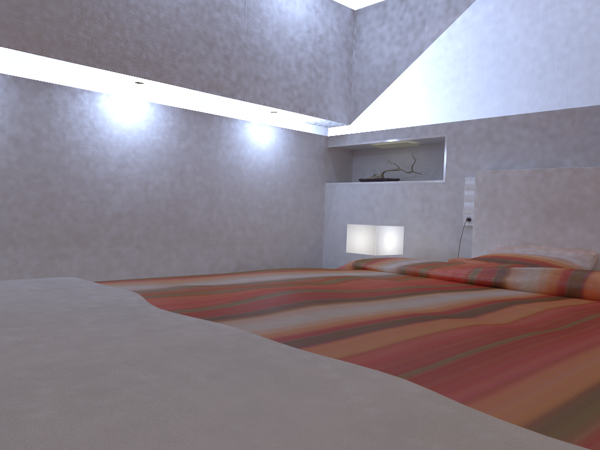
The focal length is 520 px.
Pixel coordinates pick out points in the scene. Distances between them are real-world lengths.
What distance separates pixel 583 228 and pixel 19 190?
9.03ft

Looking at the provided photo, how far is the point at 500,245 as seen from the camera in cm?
285

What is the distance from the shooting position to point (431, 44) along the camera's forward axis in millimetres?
3305

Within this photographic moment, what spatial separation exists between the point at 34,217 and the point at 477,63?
258 cm

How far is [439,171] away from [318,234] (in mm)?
995

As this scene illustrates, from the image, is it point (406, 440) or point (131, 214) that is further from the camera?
point (131, 214)

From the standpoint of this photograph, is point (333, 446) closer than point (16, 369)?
Yes

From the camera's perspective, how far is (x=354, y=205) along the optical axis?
3.75m

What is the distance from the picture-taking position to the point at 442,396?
562 mm

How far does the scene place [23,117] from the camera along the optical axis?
2514 millimetres

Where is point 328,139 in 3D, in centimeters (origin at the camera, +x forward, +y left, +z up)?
(396, -22, 65)

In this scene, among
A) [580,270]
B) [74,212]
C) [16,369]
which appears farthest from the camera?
[74,212]

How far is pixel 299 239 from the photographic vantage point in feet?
12.5

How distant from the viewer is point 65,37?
2421 millimetres

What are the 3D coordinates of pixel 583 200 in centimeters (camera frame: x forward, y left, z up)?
(254, -139, 12)

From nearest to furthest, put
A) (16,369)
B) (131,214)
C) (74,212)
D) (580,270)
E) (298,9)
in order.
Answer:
(16,369), (580,270), (74,212), (131,214), (298,9)

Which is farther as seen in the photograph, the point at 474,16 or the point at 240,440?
the point at 474,16

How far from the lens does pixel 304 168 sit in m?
3.81

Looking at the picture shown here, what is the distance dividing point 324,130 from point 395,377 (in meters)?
3.43

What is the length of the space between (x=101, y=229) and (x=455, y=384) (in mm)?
2494

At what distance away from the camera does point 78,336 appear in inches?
30.1

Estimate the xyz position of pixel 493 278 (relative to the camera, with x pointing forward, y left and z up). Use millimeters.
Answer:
(1791, -667, -185)

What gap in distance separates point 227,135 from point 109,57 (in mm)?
932
